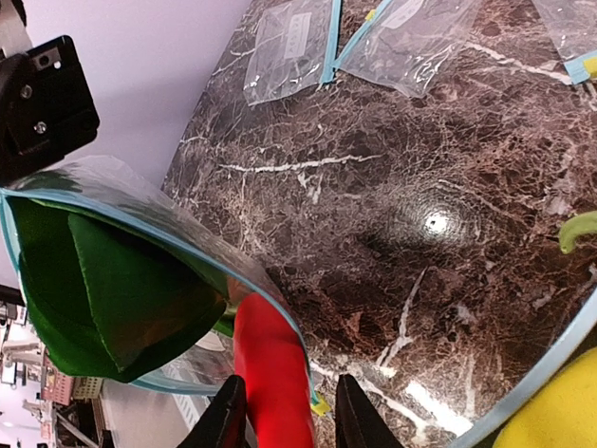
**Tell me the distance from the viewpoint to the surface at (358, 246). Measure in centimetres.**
Measured from the camera, the surface at (358, 246) is 23.5 centimeters away.

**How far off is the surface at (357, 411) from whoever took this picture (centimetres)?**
Looking through the camera, the surface at (357, 411) is about 7.1 centimeters away.

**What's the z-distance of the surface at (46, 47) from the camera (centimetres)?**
The distance from the camera to the surface at (46, 47) comes out to 12.5 centimeters.

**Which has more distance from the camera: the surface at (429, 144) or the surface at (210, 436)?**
Comparing the surface at (429, 144) and the surface at (210, 436), the more distant object is the surface at (429, 144).

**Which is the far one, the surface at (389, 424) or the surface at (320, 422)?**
Of the surface at (389, 424) and the surface at (320, 422), the more distant from the viewpoint is the surface at (320, 422).

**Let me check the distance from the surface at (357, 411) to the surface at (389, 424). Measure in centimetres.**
The distance of the surface at (357, 411) from the surface at (389, 424) is about 13.7 centimeters.

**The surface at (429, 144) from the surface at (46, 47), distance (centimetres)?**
As the crow flies, the surface at (429, 144) to the surface at (46, 47) is 25.2 centimeters.

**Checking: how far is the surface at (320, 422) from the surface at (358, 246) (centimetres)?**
The surface at (320, 422) and the surface at (358, 246) are 13.6 centimeters apart.

